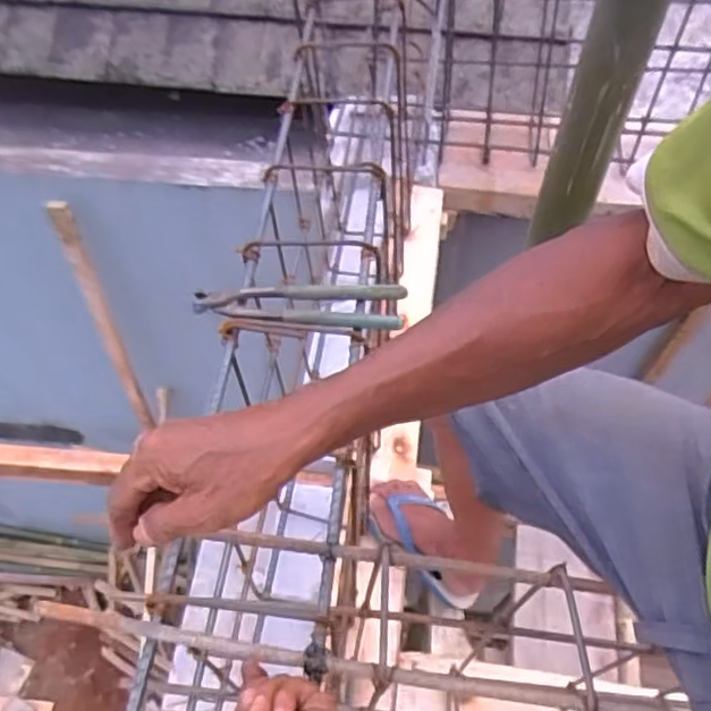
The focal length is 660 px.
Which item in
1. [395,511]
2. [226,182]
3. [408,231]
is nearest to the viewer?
[395,511]

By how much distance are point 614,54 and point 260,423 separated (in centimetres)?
43.8

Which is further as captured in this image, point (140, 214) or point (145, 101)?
point (145, 101)

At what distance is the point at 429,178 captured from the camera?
1489mm

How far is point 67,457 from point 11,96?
1938 mm

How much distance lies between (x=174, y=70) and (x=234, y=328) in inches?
77.25

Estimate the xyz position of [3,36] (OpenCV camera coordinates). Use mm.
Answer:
(-1269, -1151, 2348)

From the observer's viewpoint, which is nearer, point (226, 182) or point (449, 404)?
point (449, 404)

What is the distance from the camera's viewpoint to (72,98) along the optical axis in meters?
2.48

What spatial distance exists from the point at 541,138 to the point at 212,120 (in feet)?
4.67

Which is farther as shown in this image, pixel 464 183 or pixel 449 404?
pixel 464 183

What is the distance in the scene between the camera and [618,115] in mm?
589

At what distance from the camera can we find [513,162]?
1.52 m

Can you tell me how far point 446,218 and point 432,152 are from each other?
0.15m

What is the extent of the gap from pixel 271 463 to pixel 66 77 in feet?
8.02

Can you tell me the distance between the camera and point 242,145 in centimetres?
244.0

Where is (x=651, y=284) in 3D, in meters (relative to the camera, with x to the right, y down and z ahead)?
(0.166, -0.040, 0.371)

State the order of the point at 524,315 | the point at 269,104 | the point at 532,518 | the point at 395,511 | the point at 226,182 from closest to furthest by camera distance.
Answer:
the point at 524,315 < the point at 532,518 < the point at 395,511 < the point at 226,182 < the point at 269,104

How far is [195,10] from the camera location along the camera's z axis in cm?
231.6

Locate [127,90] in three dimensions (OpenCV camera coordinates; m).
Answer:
(-0.834, -0.970, 2.386)

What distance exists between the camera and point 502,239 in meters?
1.79

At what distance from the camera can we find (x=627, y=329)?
0.39 metres

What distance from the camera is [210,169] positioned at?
80.67 inches
